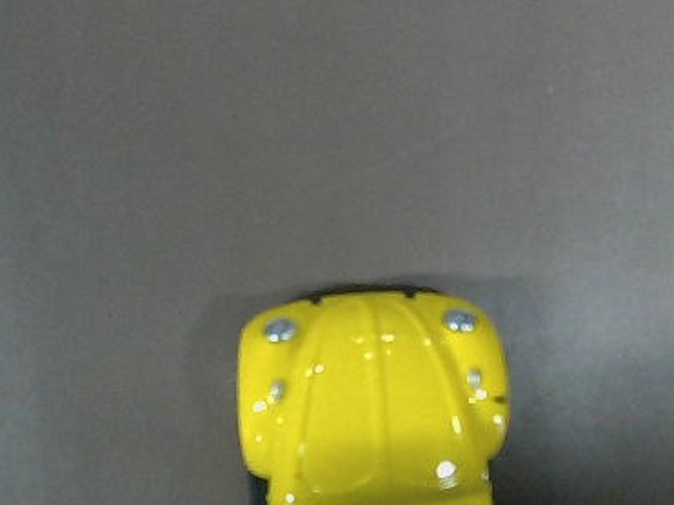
Question: please estimate depth for pixel (x=233, y=415)
Answer: about 16.7 centimeters

Question: please estimate depth for pixel (x=386, y=440)
Answer: about 13.7 centimeters

Question: please estimate depth for pixel (x=342, y=180)
Answer: about 16.6 centimeters

Question: please estimate depth for pixel (x=262, y=286)
Answer: about 16.6 centimeters

Question: please estimate depth for pixel (x=631, y=469)
Answer: about 17.2 centimeters

